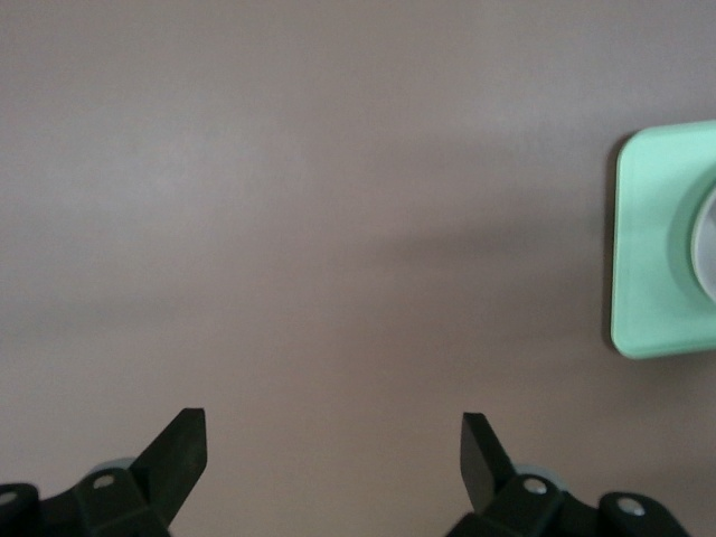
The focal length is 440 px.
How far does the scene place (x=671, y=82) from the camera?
18.02 inches

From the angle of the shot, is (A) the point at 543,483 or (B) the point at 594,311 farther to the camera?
(B) the point at 594,311

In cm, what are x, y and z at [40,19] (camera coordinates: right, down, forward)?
(-31.1, -24.6, 41.9)

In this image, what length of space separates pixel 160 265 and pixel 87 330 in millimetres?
119

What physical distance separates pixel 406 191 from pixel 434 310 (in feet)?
0.463

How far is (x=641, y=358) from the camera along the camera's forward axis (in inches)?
20.98

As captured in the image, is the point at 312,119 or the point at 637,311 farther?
the point at 637,311

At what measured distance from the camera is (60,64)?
428 mm

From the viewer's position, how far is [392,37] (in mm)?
436

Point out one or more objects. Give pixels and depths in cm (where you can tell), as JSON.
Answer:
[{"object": "plate", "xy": [703, 238]}, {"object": "tray", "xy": [659, 235], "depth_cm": 49.1}]

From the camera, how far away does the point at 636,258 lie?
0.495 m

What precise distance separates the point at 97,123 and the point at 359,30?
285mm

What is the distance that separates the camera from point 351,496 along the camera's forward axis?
22.12 inches

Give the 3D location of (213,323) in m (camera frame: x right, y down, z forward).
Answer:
(-0.171, 0.058, 0.500)

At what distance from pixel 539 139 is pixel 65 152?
0.502m

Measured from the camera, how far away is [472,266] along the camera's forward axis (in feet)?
1.629

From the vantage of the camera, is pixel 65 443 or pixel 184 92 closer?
pixel 184 92

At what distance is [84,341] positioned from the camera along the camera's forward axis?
1.635ft
